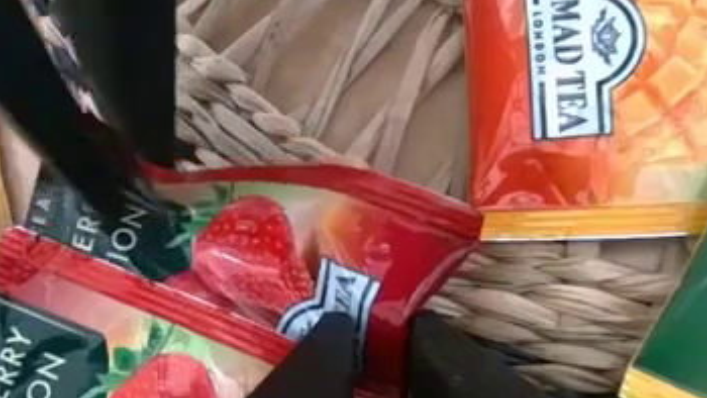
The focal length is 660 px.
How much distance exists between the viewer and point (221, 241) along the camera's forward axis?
0.111 m

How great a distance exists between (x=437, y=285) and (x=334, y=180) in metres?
0.024

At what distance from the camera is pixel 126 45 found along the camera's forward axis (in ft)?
0.313

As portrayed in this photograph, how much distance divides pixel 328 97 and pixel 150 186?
0.035 meters

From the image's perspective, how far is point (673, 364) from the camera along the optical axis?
0.095m

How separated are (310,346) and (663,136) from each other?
64 millimetres

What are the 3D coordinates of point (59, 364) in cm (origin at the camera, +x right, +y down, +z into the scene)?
(-5.1, 2.9, 10.9)

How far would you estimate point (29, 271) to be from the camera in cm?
11.4

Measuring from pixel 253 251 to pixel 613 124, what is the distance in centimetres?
6.2

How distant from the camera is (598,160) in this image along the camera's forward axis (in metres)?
0.106

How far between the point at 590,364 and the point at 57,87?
8.9cm

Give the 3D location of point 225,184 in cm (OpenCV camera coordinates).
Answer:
(-2.2, -0.2, 11.4)

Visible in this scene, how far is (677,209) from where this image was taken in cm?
10.2

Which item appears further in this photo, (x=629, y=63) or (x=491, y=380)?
(x=629, y=63)

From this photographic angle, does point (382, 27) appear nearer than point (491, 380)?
No

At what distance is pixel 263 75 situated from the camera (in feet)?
0.405

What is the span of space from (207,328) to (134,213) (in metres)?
0.025

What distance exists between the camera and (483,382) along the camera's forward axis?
78mm

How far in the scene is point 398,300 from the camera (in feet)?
0.345

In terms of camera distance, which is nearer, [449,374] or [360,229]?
[449,374]

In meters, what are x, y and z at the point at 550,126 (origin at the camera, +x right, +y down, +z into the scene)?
(0.032, -0.012, 0.109)
